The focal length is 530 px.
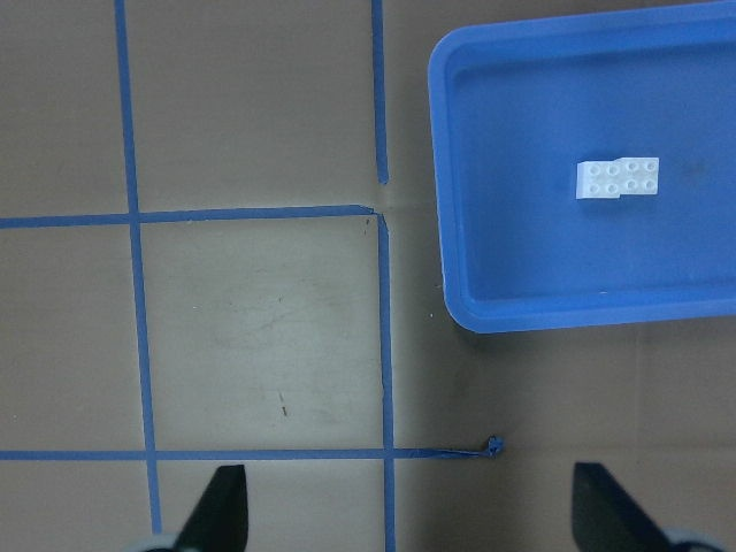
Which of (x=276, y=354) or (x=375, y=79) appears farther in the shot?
(x=276, y=354)

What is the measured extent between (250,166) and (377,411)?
0.266m

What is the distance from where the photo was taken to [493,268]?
502 mm

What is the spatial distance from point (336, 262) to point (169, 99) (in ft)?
0.721

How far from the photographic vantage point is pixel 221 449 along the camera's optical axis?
21.09 inches

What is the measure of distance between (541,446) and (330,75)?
0.406 meters

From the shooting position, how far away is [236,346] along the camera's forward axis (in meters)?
0.524

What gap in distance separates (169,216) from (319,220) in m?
0.145

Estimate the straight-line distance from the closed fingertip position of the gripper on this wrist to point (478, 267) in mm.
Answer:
360

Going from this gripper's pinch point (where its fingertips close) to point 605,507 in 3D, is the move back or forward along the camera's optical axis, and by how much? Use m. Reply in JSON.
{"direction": "back", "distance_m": 0.036}

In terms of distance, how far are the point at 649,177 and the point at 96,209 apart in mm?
514

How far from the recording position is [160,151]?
508 mm

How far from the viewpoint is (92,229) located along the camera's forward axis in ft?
1.705

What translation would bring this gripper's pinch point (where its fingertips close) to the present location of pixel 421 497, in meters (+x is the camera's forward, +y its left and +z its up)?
(0.370, -0.038, -0.160)

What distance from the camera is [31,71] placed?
1.663ft

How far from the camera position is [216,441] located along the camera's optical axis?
53.5cm

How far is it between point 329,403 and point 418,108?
294 mm

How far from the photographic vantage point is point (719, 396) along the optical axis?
1.652 feet

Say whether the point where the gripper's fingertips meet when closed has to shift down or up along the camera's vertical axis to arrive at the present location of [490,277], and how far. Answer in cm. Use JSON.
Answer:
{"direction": "up", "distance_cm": 5.8}

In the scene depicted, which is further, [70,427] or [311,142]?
[70,427]

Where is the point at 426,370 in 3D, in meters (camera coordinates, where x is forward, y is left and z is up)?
(0.517, -0.053, -0.090)

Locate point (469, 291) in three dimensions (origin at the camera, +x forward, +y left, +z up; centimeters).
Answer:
(50.5, -9.4, -1.3)

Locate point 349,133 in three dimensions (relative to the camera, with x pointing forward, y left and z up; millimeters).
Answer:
(497, 20, 135)

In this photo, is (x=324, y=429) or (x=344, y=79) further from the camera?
(x=324, y=429)

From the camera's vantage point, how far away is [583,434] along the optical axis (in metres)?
0.515
